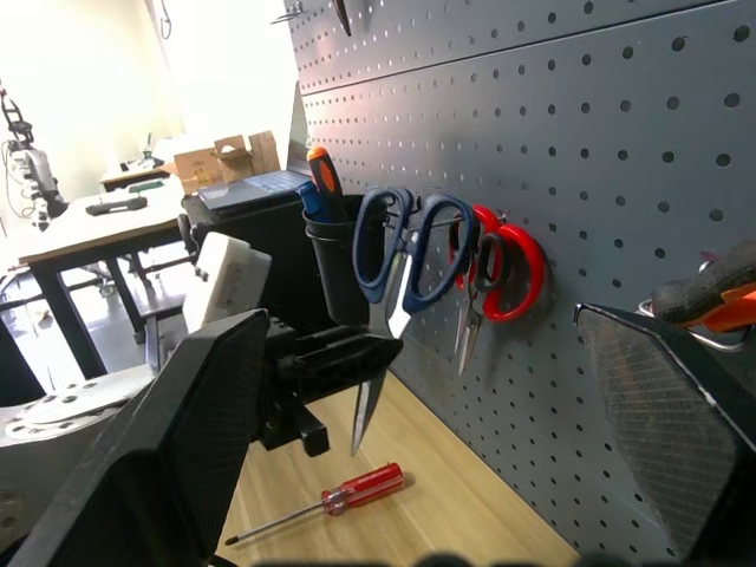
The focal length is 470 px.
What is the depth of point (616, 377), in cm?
9.1
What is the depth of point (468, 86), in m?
0.322
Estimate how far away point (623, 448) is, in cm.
8.9
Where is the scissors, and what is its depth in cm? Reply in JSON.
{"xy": [500, 236], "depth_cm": 31.2}
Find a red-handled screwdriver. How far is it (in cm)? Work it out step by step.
Position in the image: (373, 484)
Opposite edges: (226, 545), (402, 473)
Apparent size = sqrt((402 - 226)**2 + (545 - 473)**2) = 190 px
True size ~ 17.8 cm
Distance = focal length * true size / apparent size = 470 * 17.8 / 190 = 44.0 cm
